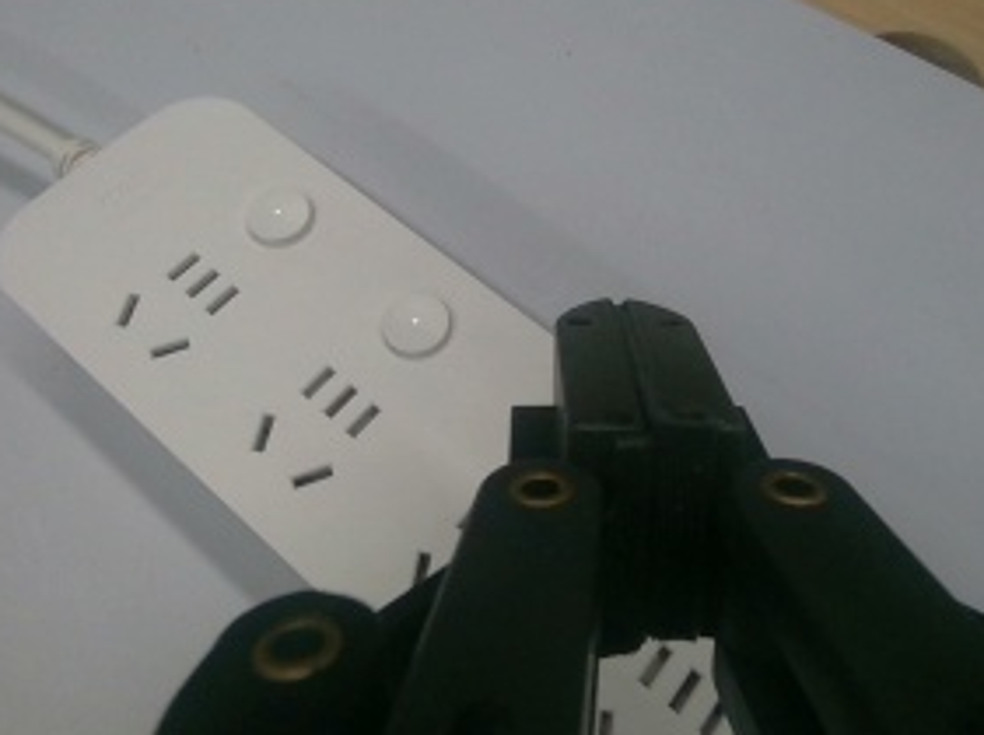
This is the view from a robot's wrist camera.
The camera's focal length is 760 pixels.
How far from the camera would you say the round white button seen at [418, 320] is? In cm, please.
15.9 centimeters
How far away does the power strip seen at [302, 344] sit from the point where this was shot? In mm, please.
157 millimeters
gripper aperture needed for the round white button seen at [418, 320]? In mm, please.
14 millimeters
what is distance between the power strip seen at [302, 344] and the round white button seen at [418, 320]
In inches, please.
0.9 inches
